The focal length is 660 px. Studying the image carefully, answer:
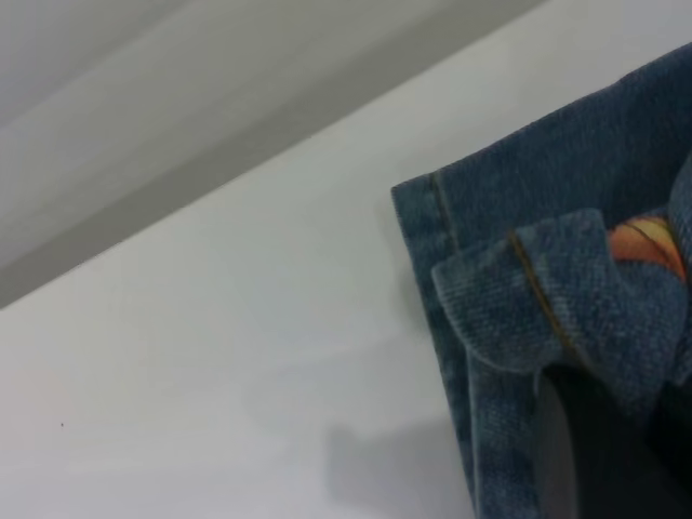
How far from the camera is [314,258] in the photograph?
0.840ft

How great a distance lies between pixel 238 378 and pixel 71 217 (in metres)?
0.104

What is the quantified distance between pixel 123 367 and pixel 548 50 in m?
0.205

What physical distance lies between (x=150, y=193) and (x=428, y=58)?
0.126 m

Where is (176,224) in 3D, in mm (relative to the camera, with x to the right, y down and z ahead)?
(-72, -18, 271)

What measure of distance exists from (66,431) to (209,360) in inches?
2.59

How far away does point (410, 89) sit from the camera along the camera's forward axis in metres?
0.258

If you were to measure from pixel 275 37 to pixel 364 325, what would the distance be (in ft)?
0.414

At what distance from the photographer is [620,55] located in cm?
24.3

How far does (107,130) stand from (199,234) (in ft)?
0.210

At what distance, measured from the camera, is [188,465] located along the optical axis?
0.834ft

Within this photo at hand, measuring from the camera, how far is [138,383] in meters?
0.264

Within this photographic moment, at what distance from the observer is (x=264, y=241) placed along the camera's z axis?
0.858 ft

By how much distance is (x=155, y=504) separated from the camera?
255 millimetres

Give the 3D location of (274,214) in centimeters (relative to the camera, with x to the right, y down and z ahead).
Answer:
(-3.1, -2.1, 26.2)

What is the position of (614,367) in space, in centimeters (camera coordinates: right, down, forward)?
(4.8, 1.8, 12.4)

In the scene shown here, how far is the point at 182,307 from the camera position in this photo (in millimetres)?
265

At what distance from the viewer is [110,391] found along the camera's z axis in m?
0.266
